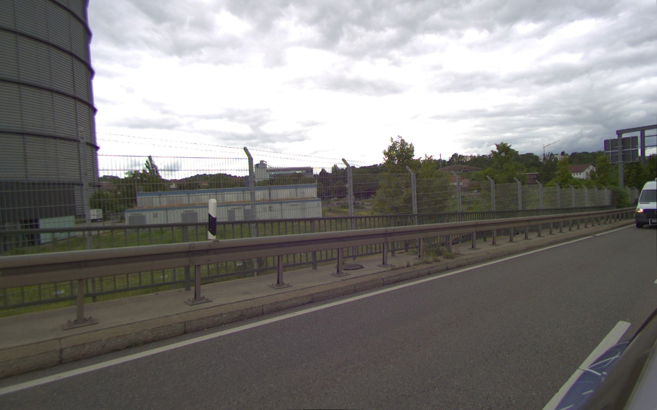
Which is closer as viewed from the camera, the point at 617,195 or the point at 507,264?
the point at 507,264

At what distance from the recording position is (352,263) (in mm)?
22956

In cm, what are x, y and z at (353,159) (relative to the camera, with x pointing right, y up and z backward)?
(70, 96, -809)

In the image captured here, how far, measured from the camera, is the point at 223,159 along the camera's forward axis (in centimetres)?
587

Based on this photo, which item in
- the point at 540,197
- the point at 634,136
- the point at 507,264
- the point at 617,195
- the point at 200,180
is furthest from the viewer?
the point at 634,136

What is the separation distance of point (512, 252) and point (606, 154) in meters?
23.5

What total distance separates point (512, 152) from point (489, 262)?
10847mm

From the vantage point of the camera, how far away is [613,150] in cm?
2938

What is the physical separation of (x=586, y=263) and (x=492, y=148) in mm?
10578

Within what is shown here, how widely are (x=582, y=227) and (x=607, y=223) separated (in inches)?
147

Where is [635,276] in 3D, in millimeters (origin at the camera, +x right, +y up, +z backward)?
(6117, -1435, -6673)

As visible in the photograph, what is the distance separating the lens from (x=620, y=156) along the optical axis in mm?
29035

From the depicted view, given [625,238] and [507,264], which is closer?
[507,264]

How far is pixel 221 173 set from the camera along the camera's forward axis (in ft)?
19.1

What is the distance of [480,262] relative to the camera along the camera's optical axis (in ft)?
27.4

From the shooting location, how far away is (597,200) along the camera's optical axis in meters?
21.7

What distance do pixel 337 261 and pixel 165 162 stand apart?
64.5 ft

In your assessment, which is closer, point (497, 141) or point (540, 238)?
point (540, 238)

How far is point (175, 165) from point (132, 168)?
599 millimetres

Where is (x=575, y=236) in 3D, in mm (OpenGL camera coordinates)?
(10179, -1372, -13734)

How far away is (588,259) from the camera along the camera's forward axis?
8675mm

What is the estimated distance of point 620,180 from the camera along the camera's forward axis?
26.4m

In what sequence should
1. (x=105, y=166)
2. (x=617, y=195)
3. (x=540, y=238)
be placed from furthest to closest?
(x=617, y=195) > (x=540, y=238) > (x=105, y=166)
